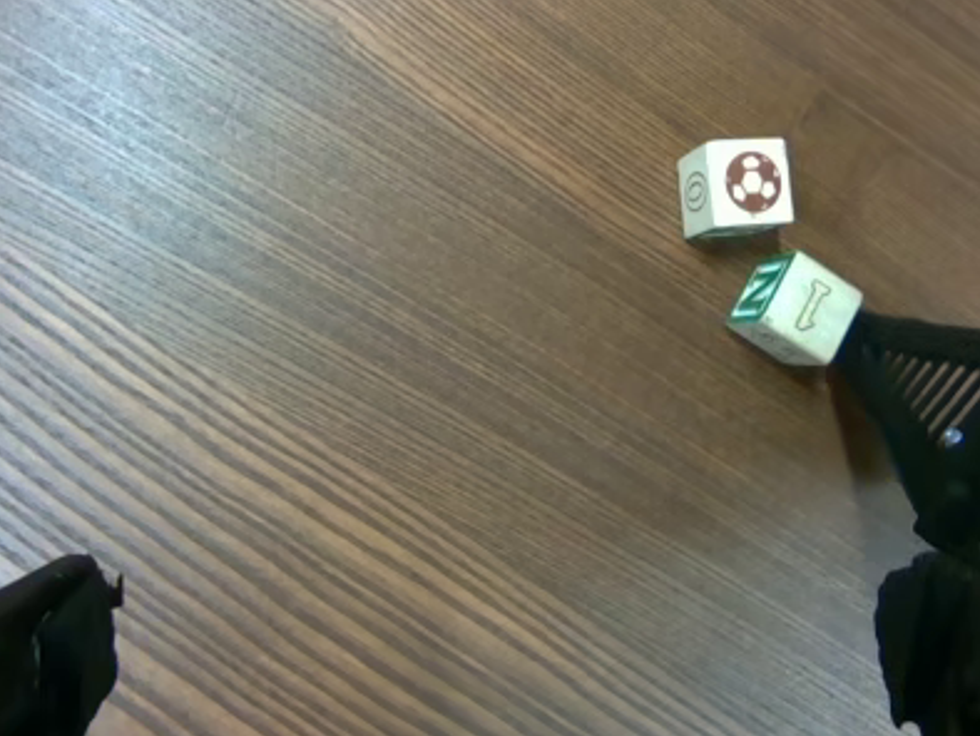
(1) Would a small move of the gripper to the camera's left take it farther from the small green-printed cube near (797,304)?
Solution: yes
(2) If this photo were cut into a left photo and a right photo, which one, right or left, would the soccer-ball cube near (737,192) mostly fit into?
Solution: right
